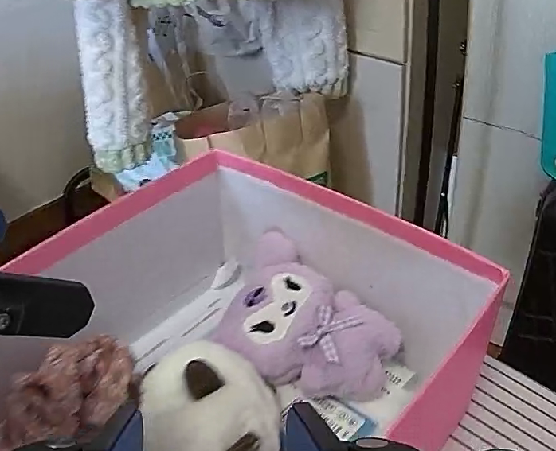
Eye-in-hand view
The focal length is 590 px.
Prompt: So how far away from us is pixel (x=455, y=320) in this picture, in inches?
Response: 12.1 inches

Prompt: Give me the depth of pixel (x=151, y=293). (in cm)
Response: 38.2 centimeters

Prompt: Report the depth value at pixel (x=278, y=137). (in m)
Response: 1.182 meters

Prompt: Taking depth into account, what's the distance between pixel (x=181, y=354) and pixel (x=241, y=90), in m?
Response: 1.305 meters

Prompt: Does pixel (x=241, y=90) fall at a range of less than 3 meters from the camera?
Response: yes

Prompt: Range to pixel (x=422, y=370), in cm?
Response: 33.6 centimeters

